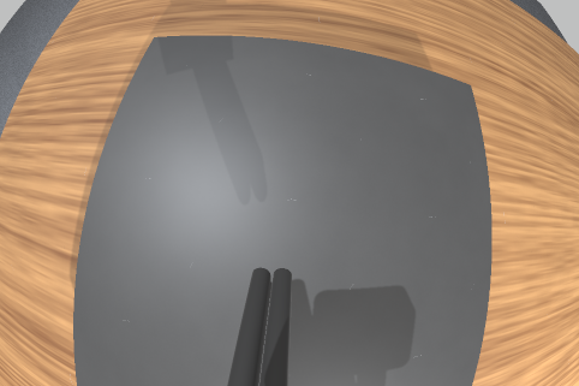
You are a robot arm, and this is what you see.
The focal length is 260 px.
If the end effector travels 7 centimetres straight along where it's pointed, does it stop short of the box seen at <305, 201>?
no
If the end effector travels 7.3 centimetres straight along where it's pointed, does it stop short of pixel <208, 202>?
no
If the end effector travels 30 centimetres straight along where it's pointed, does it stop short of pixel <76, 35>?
no
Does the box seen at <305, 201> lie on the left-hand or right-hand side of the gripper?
right
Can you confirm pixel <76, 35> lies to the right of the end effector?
no
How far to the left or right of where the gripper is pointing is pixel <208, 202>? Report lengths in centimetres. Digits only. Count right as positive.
-3.3
